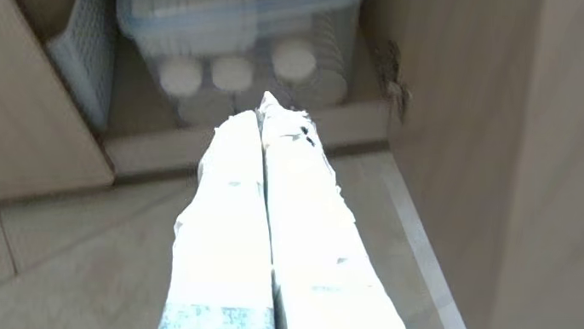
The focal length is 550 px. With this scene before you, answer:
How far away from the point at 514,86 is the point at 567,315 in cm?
18.3

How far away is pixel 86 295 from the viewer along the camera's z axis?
2.491 ft

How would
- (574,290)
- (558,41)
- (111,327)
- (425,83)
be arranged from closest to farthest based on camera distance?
(558,41)
(574,290)
(425,83)
(111,327)

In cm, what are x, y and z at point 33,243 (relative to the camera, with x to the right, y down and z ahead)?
(-40.7, 12.5, 80.6)

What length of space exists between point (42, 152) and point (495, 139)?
56.0 cm

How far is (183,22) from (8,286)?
48.3 centimetres

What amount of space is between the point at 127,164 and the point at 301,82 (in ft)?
0.94

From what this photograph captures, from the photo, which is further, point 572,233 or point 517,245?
point 517,245

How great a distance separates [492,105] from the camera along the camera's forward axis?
0.48 metres

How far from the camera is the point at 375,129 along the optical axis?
2.661 ft

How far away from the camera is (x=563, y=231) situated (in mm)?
429

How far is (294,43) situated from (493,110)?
0.959 feet

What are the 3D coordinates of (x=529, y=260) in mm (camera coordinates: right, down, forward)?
(197, 81, 488)

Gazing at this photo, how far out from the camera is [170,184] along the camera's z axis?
0.86 metres

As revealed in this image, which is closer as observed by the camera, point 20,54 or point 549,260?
point 549,260

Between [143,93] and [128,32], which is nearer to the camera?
[128,32]

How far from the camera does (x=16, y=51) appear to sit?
551 millimetres

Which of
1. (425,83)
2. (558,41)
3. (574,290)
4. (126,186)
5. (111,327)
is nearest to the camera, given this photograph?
(558,41)

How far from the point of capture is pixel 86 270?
0.78 metres

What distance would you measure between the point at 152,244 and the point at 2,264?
9.44 inches

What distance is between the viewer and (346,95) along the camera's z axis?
804 mm

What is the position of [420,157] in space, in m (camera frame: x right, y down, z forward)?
(0.153, -0.009, 0.693)

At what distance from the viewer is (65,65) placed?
2.198ft
